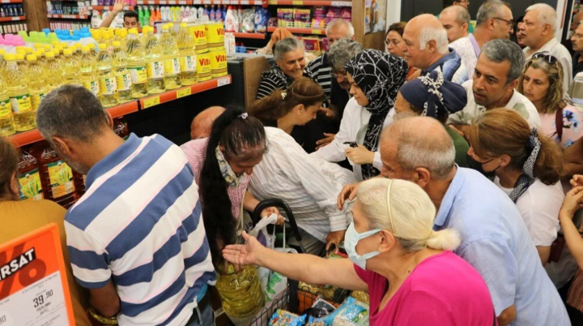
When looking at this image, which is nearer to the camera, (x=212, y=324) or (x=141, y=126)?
(x=212, y=324)

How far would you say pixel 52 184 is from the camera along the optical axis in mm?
2484

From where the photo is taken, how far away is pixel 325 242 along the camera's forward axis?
310cm

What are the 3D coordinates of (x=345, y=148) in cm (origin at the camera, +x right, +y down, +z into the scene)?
(40, -11, 350)

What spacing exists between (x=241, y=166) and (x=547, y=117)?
7.45 feet

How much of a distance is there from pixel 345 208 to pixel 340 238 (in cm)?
19

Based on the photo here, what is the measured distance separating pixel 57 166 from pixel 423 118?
187 centimetres

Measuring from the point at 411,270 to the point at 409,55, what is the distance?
9.25 feet

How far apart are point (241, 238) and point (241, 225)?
0.08 metres

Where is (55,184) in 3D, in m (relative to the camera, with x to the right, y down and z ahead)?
(-1.25, 0.11, 2.50)

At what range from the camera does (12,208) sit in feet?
4.92

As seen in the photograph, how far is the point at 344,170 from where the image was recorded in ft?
11.2

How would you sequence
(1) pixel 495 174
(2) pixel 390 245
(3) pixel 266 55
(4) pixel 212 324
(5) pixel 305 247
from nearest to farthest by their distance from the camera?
(2) pixel 390 245, (4) pixel 212 324, (1) pixel 495 174, (5) pixel 305 247, (3) pixel 266 55

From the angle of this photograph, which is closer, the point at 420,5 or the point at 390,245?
the point at 390,245

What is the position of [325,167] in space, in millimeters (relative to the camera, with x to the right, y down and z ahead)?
(238, 31, 3254)

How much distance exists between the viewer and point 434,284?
1.44 meters

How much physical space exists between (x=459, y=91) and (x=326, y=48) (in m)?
4.21

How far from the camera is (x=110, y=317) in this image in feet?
5.45

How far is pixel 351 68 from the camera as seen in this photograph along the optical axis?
128 inches

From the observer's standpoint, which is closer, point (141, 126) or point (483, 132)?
point (483, 132)

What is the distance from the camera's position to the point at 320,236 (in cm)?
304

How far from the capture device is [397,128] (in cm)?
204

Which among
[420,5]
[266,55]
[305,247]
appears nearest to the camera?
[305,247]
